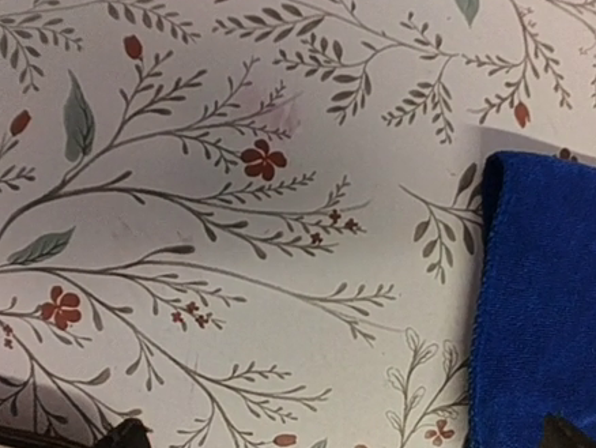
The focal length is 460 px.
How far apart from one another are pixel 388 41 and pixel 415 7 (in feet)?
0.067

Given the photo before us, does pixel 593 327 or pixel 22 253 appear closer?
pixel 22 253

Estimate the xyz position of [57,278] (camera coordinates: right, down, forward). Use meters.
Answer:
(-0.086, 0.020, 0.151)

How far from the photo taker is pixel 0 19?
5.76 inches

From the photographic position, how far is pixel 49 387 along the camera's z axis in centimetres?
15.1

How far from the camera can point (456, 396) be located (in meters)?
0.170

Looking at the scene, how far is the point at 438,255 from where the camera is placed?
16.9 centimetres

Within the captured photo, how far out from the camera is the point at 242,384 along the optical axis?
160 millimetres

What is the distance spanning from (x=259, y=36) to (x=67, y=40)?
0.240 ft

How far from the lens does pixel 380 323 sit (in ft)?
0.545

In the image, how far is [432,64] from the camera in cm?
16.8

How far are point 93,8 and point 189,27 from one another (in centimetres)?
4.0

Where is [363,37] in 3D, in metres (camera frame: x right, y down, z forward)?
(0.024, -0.070, 0.164)

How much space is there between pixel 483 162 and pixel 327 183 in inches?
2.50

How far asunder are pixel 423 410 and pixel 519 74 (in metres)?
0.144

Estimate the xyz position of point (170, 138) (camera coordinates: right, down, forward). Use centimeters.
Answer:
(-4.5, -2.9, 15.6)

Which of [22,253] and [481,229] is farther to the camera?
[481,229]

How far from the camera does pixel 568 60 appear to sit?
0.176m

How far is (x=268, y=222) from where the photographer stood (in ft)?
0.527

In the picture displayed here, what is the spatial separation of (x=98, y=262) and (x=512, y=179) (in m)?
0.151
